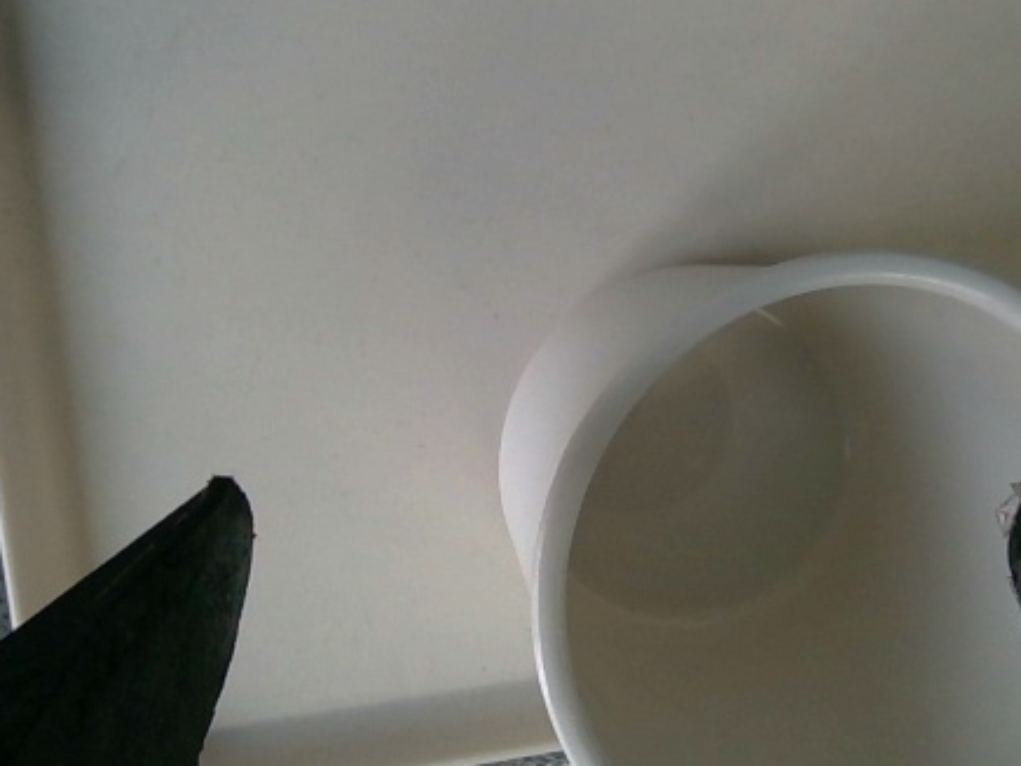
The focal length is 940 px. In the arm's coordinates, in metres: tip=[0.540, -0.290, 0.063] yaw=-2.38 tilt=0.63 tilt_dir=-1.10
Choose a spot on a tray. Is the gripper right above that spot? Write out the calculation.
Tray: pixel (343, 52)
Where the gripper would land: (563, 492)
Gap right in the picture ≈ -0.030 m
Gap up in the picture ≈ 0.086 m
Picture right, in the arm's axes = (cos(yaw), sin(yaw)) = (cos(-2.38), sin(-2.38)) = (-0.724, -0.690)
Picture up, in the arm's axes = (-sin(yaw), cos(yaw)) = (0.690, -0.724)
Move = gap right · picture right + gap up · picture up = -0.030 · (-0.724, -0.690) + 0.086 · (0.690, -0.724) = (0.081, -0.042) m
New position = tip + move = (0.540, -0.290) + (0.081, -0.042) = (0.621, -0.332) m
Distance to move = √(0.081² + (-0.042)²) = 0.091 m
Lined up (within 0.02 m)? 0.091 ≥ 0.02, so no
